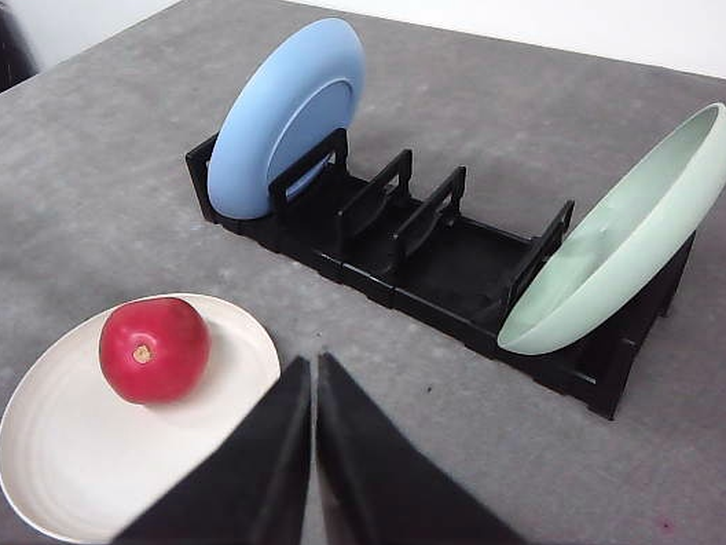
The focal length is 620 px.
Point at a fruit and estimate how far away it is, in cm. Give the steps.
Pixel: (154, 347)
Endpoints: (99, 350), (209, 350)
Size in pixels = 209 - 99 = 110 px
True size ≈ 7.5 cm
Distance = focal length × true size / size in pixels = 620 × 7.5 / 110 = 42.3 cm
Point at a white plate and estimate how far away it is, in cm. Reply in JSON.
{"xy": [87, 457], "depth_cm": 44.1}
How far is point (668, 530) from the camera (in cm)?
36.0
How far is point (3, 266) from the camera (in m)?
0.616
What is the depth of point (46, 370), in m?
0.488
